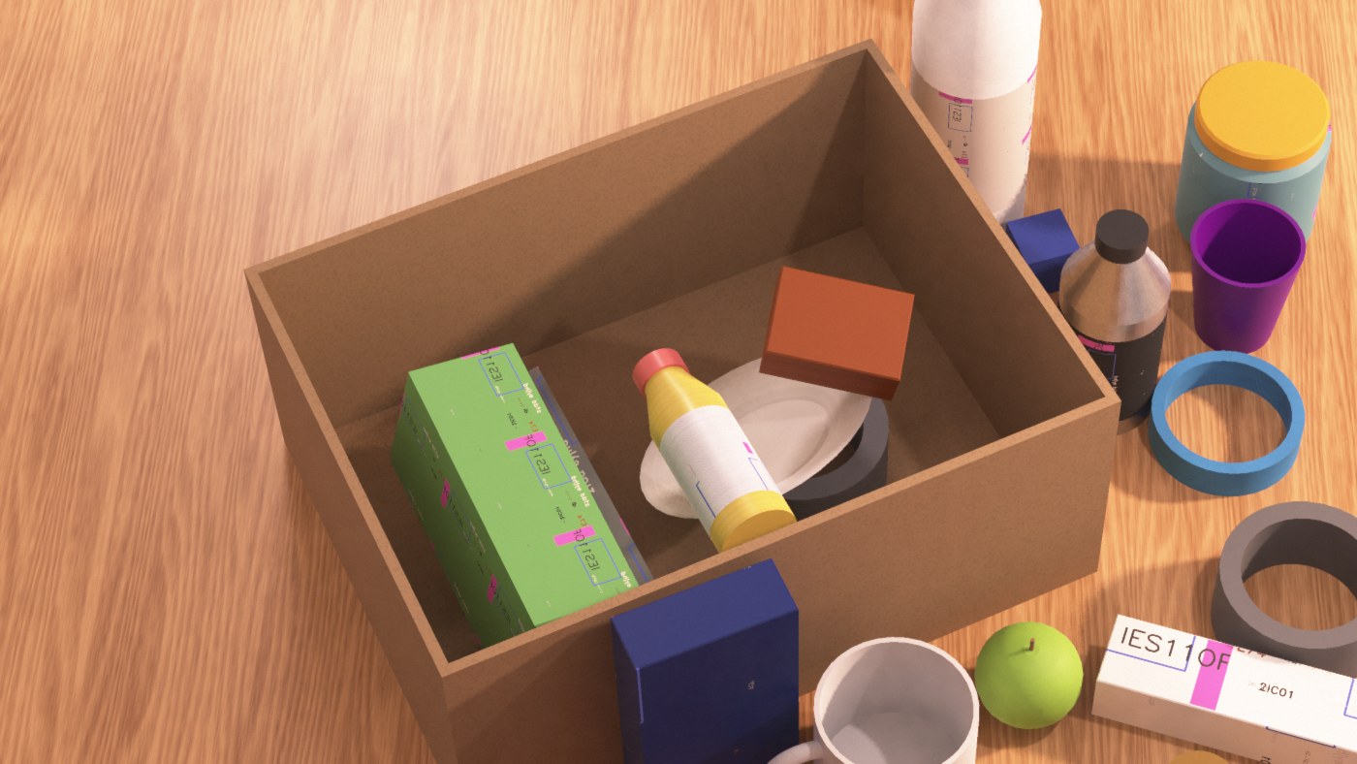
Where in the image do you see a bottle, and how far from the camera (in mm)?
(1120, 309), 1765 mm

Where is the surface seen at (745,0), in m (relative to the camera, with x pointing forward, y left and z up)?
(2.084, -0.046, 0.260)

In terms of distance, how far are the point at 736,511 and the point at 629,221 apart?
0.27 meters

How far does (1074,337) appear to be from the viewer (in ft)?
5.54

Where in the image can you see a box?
(502, 496)

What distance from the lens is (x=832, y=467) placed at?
1.85m

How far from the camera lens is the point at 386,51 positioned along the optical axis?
81.37 inches

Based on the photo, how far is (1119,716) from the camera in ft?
5.69

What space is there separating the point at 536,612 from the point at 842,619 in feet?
0.64

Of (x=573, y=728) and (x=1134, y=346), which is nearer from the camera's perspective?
(x=573, y=728)

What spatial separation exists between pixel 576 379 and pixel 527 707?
314mm

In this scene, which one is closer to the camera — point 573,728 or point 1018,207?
point 573,728

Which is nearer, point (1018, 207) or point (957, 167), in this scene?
point (957, 167)

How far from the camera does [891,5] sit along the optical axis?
207.7 centimetres

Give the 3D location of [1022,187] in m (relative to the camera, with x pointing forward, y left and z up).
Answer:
(1.919, -0.216, 0.122)

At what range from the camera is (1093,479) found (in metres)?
1.72

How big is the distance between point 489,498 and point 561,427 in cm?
14.4

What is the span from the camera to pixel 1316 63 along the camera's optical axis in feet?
6.67

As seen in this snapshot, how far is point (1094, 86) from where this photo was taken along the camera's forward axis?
2.03m
